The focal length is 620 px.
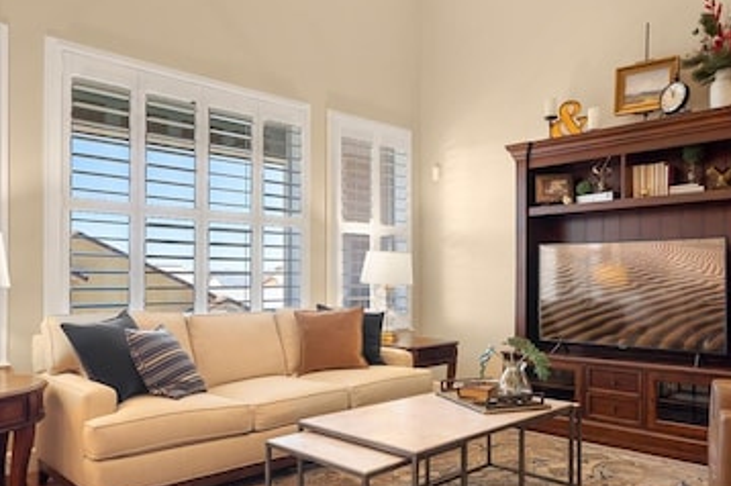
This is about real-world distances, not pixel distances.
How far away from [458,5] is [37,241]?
3.96 metres

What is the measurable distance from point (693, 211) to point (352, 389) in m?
2.53

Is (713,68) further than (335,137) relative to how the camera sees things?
No

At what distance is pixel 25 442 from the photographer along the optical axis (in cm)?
266

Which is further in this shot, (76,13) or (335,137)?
(335,137)

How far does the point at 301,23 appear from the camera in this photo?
15.9ft

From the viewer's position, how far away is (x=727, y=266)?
3816 millimetres

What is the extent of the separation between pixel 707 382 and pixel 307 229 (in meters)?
2.89

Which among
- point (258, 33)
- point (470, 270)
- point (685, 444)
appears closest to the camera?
point (685, 444)

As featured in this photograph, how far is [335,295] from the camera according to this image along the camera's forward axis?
499 centimetres

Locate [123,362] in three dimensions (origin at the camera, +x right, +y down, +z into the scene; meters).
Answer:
(-1.17, 0.58, 3.01)

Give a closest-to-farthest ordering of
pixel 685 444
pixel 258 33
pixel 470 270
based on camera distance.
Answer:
pixel 685 444 → pixel 258 33 → pixel 470 270

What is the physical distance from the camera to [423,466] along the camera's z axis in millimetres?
3439

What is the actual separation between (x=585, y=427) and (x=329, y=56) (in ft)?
11.1

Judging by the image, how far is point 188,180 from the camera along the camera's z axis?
4.14 meters

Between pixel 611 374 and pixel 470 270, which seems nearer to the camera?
pixel 611 374

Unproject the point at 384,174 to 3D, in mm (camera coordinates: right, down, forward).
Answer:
(175, -597, 5492)

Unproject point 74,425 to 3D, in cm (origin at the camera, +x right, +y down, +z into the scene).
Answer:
(-128, 81, 272)

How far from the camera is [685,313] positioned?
3.84 m

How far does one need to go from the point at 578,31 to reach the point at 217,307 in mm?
3369

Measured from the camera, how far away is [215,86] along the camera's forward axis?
430cm

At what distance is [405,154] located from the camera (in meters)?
5.69

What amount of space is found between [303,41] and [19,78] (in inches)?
83.0
